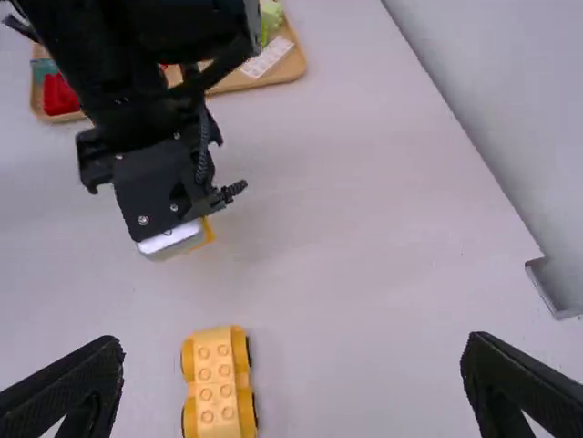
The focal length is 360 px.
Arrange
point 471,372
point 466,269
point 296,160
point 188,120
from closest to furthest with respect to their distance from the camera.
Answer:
point 471,372 < point 188,120 < point 466,269 < point 296,160

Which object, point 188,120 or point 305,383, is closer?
point 188,120

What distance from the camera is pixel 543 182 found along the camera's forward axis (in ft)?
1.34

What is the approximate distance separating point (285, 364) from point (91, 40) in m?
0.29

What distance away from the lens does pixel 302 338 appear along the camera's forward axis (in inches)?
13.50

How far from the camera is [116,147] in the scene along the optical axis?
0.24 m

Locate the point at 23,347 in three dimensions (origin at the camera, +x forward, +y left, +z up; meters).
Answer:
(0.330, 0.251, -0.116)

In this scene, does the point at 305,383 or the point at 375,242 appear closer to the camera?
the point at 305,383

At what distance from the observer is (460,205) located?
1.393 ft

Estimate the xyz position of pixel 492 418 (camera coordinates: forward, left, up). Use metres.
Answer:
(0.082, -0.046, -0.045)

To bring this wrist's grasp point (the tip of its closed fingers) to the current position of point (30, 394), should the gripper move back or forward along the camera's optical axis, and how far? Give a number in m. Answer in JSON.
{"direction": "back", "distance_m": 0.031}

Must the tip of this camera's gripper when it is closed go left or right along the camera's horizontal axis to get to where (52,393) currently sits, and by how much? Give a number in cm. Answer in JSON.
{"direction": "left", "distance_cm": 4.7}

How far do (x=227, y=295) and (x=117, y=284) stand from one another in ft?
0.37

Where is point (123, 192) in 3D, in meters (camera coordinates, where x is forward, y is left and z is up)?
(0.225, 0.107, 0.020)

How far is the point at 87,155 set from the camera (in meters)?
0.25

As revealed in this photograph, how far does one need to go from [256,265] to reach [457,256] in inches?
8.69

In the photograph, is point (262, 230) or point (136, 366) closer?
point (136, 366)

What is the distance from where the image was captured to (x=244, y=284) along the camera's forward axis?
1.205ft

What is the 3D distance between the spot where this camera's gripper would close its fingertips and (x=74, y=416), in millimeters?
54

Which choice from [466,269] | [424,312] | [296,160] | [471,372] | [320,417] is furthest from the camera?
[296,160]

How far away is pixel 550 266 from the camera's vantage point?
15.75 inches

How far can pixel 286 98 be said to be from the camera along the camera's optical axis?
0.50 m

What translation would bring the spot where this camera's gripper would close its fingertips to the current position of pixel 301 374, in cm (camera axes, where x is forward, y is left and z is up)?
(23.3, -0.7, -10.4)

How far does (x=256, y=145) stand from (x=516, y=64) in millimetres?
324

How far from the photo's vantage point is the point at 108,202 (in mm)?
409

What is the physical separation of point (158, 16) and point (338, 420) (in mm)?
324

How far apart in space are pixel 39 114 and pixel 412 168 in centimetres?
48.3
